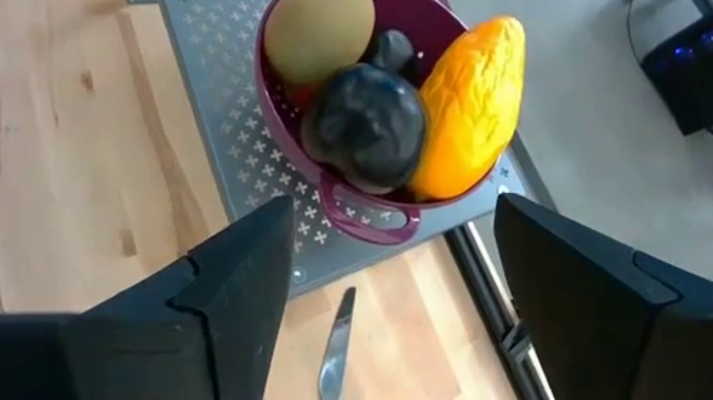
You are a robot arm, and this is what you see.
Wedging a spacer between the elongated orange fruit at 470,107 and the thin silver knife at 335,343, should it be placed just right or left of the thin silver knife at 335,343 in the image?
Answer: Right
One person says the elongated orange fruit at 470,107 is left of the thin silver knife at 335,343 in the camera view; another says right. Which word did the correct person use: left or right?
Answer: Right
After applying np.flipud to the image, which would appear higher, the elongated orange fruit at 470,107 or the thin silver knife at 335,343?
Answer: The thin silver knife
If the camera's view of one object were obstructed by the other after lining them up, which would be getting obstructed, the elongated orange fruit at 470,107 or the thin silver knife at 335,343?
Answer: The thin silver knife
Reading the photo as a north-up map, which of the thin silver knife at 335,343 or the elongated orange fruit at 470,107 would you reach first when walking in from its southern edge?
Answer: The thin silver knife
